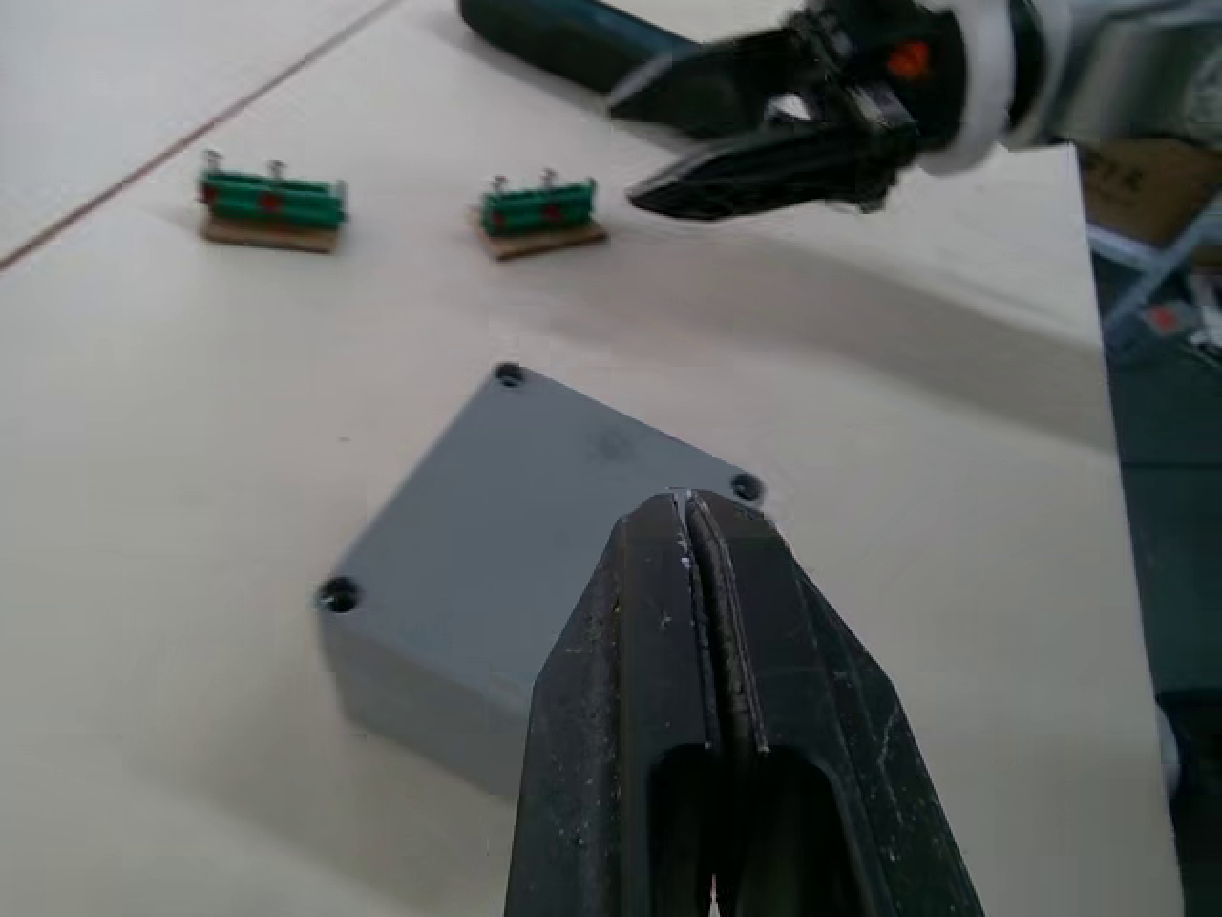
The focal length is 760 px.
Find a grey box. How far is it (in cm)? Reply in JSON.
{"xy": [451, 597], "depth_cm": 14.6}
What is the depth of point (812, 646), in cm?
6.5
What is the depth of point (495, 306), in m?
0.278
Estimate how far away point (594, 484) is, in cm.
16.9
